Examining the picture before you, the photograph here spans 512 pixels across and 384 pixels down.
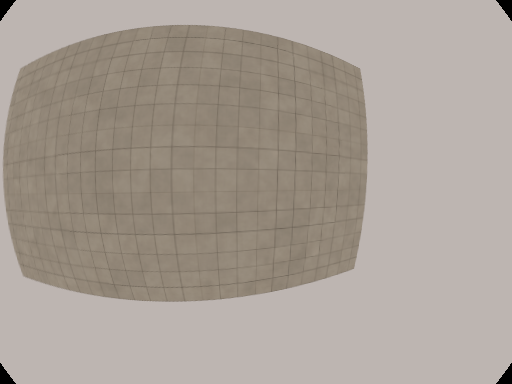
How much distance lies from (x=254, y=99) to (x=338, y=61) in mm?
1429

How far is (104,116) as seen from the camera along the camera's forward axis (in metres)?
1.232

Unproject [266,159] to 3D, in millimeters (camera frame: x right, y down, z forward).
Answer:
(100, -311, 1753)

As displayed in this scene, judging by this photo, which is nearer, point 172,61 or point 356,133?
point 172,61

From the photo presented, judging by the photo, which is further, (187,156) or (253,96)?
(253,96)

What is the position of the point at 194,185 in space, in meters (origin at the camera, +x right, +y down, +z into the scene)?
(-0.547, -0.058, 1.585)

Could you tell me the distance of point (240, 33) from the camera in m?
1.493

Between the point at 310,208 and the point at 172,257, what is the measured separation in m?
1.523

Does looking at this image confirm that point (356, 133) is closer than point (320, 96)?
No

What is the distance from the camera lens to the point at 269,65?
1.638m

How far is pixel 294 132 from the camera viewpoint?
71.10 inches

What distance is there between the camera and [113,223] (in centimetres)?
138.1

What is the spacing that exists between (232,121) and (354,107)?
1.628 metres

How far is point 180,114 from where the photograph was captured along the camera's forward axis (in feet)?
4.810

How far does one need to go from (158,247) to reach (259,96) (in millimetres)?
1756

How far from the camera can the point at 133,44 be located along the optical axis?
3.871 ft

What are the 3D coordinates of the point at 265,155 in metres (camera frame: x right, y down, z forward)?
(0.091, -0.349, 1.745)

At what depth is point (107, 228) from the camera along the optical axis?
1.364m

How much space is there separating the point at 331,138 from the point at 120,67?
2422 millimetres

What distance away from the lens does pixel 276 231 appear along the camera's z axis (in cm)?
187.7

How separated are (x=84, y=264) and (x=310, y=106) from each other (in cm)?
305.5
